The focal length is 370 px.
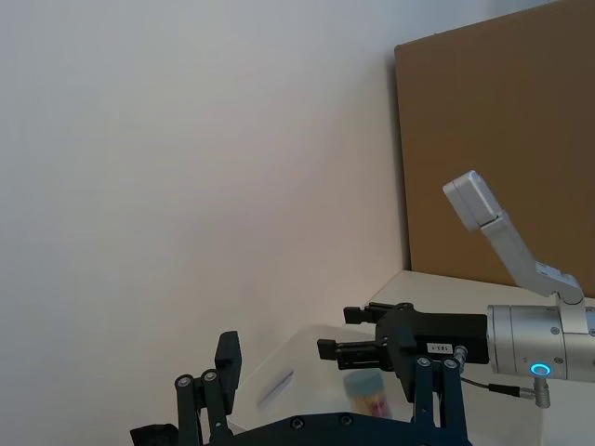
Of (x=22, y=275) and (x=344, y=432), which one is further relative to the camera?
(x=22, y=275)

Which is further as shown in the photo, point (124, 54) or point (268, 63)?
point (268, 63)

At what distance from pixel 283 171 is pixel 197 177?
0.16 metres

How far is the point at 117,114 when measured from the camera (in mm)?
383

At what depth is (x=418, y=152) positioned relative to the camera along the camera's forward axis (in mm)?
832

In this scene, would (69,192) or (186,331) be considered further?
(186,331)

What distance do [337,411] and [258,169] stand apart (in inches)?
14.48

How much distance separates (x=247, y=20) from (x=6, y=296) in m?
0.43

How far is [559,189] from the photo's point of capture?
0.68m

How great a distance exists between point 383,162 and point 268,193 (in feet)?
1.28

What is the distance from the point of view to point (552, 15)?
61.0cm

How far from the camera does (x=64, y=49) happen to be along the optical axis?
34.3 centimetres

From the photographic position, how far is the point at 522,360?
283 millimetres

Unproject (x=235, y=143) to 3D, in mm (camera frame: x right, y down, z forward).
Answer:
(-88, -103, 508)

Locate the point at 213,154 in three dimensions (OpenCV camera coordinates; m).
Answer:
(-0.112, -0.082, 0.480)

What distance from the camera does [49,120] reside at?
0.34 meters

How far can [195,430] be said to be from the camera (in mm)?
140
